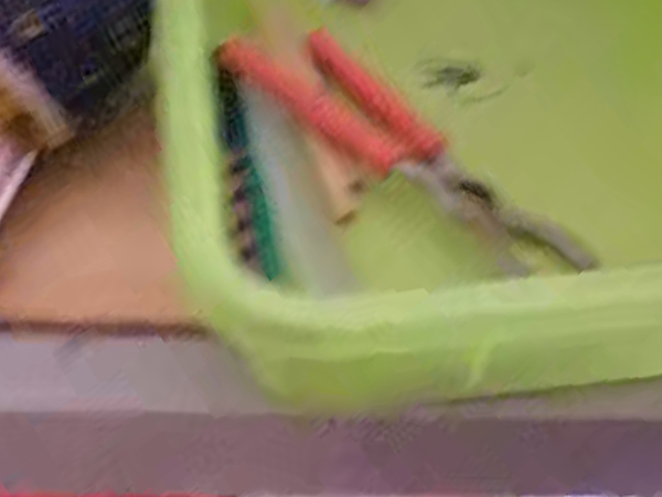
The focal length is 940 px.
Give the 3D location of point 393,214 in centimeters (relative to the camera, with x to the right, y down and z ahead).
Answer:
(2.3, -1.2, 34.7)

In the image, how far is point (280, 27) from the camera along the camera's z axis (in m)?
0.41

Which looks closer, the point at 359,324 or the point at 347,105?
the point at 359,324

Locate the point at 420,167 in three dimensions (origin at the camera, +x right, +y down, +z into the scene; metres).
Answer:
(0.034, -0.031, 0.357)

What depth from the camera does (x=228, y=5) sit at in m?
0.42

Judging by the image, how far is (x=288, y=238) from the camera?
0.34 metres

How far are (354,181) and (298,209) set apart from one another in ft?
0.08

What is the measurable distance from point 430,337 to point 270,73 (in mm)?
174

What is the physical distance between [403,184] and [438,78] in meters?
0.08

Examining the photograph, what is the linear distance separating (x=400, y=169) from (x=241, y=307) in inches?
5.01

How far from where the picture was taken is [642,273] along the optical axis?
0.25 m

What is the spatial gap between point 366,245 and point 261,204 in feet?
0.14

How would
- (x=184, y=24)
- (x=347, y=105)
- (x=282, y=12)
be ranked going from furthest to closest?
(x=282, y=12)
(x=347, y=105)
(x=184, y=24)

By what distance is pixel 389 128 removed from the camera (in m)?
0.38

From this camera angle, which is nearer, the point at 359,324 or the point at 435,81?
the point at 359,324

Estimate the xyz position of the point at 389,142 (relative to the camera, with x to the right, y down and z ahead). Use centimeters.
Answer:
(2.3, -4.1, 36.6)

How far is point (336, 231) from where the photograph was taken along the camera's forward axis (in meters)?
0.34

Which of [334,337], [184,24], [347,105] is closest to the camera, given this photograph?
[334,337]

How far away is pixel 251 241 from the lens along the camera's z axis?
0.34 m

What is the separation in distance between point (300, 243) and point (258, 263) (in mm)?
17

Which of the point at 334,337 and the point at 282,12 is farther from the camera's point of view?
the point at 282,12

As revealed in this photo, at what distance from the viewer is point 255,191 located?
1.150ft

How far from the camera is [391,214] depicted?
347 millimetres
